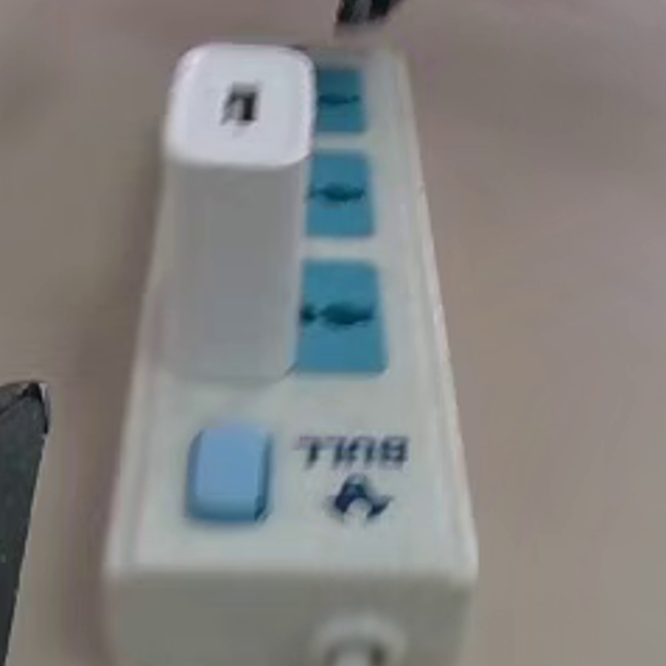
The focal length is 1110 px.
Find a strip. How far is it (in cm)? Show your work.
Location: (292, 437)
Endpoints: (114, 491), (477, 543)
Size in the image = sqrt((477 - 114)^2 + (543 - 491)^2) = 367 px
Real size: about 6.0 cm
Depth = focal length * real size / size in the image = 1110 * 6.0 / 367 = 18.1 cm
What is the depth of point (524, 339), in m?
0.265
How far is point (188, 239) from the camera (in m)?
0.178
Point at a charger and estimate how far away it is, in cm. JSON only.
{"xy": [233, 200], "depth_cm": 17.3}
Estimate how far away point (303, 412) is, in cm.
19.3
